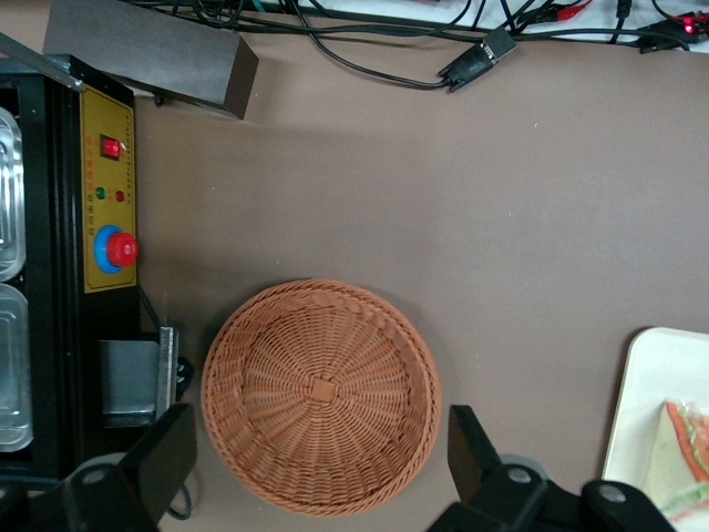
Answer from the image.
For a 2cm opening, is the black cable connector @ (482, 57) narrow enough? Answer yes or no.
no
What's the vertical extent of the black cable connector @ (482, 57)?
It's 2.0cm tall.
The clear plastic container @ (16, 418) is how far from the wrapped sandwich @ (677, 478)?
Somewhere around 75.6cm.
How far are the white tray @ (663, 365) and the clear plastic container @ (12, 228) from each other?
About 77.1cm, straight-line.
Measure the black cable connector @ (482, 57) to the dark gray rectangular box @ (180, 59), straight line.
35.0cm or so.
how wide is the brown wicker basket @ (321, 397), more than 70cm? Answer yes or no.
no
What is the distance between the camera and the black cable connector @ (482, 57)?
It's 50.5cm away.
